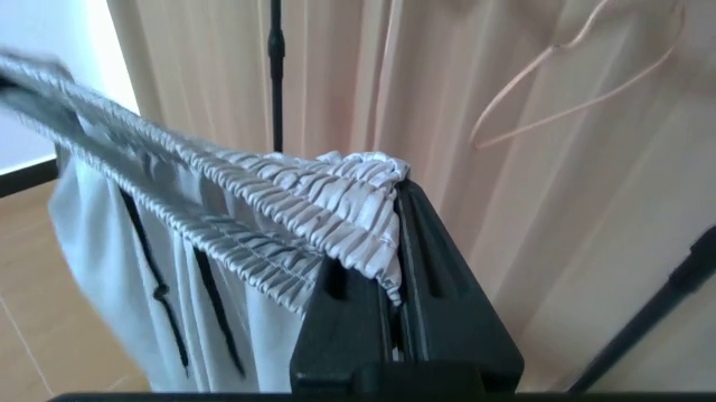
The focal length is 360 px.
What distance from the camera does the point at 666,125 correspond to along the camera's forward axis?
516 millimetres

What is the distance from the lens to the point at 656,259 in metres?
0.62

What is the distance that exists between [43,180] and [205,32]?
125.2cm

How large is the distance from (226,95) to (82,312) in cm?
82.1

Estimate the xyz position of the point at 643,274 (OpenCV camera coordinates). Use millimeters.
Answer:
(523, 128, 646)

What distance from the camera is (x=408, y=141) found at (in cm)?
76.6

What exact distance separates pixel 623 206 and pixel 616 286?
18.2cm

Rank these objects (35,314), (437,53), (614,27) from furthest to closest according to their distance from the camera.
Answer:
(35,314)
(437,53)
(614,27)

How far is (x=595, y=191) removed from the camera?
617mm

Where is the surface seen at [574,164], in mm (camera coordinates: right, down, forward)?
(376, -66, 614)

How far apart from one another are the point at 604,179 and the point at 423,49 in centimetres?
37.9

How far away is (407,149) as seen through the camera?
782mm

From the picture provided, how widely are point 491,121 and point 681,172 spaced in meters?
0.29

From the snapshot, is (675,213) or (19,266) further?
(19,266)

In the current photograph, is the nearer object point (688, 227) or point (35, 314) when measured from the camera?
point (688, 227)

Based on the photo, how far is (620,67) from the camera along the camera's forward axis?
1.675 ft

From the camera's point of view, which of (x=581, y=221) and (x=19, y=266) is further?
(x=19, y=266)

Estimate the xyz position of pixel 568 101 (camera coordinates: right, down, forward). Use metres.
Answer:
(0.339, -0.162, 0.568)

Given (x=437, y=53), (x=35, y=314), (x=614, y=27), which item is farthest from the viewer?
(x=35, y=314)

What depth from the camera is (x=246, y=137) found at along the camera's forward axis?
1.09 metres

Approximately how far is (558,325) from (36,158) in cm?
208.7

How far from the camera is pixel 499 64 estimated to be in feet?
1.92

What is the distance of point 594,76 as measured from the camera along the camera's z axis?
20.99 inches
